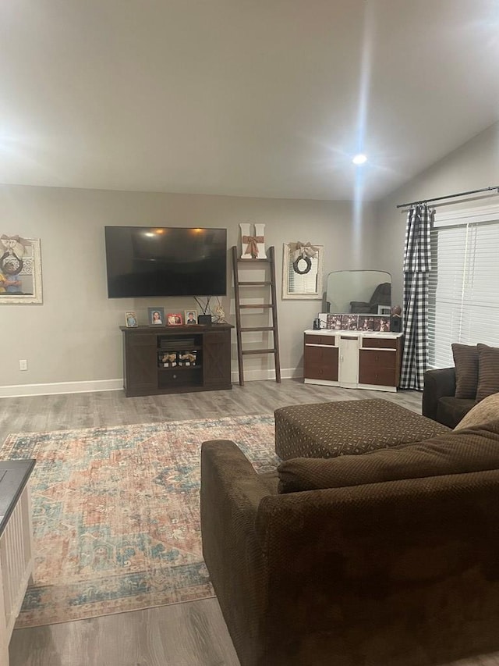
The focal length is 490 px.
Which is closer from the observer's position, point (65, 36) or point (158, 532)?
point (158, 532)

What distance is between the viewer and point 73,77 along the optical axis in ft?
11.4

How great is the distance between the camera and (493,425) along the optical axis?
1.75 m

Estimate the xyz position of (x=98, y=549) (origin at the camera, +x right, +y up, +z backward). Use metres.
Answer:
(-0.76, -1.09, -2.44)

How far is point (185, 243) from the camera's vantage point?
558 centimetres

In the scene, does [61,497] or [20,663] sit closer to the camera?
[20,663]

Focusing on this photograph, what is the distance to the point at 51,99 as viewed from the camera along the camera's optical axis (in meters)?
3.71

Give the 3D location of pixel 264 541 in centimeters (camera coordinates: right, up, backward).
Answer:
(4, -58, -135)

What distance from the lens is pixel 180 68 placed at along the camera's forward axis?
3.46 meters

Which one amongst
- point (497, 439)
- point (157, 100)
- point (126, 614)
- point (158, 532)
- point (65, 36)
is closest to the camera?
point (497, 439)

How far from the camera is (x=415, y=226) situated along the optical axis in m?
5.41

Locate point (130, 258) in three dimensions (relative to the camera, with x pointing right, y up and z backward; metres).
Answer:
(-1.33, 0.84, -5.43)

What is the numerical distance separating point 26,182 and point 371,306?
4212 mm

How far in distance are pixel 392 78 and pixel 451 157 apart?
163 cm

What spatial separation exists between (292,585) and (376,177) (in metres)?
5.14

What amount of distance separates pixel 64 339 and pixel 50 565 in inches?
139

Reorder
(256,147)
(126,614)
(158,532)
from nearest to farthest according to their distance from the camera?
(126,614), (158,532), (256,147)

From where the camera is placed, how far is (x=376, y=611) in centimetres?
150

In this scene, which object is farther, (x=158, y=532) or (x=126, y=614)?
(x=158, y=532)

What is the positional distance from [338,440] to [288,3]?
2597 millimetres

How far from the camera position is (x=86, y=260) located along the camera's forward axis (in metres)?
5.46

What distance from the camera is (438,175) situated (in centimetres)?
525

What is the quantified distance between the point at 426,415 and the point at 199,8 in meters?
3.33
